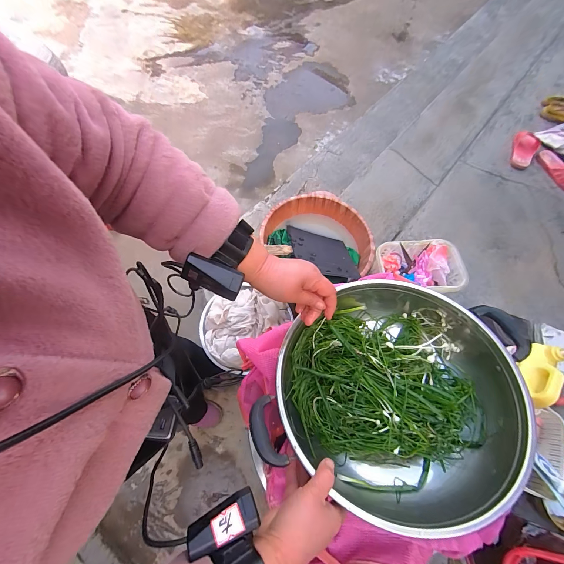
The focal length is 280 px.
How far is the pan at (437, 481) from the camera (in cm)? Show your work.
Edges: (240, 407), (533, 407)
Actual size parallel to the image plane ≈ 44.6 cm
Size in the image = 533 - 240 = 293 px
Depth = focal length × actual size / size in the image = 280 × 44.6 / 293 = 42.6 cm
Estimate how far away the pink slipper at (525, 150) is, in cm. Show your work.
Edges: (522, 131), (522, 170)
Actual size parallel to the image plane ≈ 15.9 cm
Size in the image = 170 - 131 = 39 px
Depth = focal length × actual size / size in the image = 280 × 15.9 / 39 = 114.2 cm
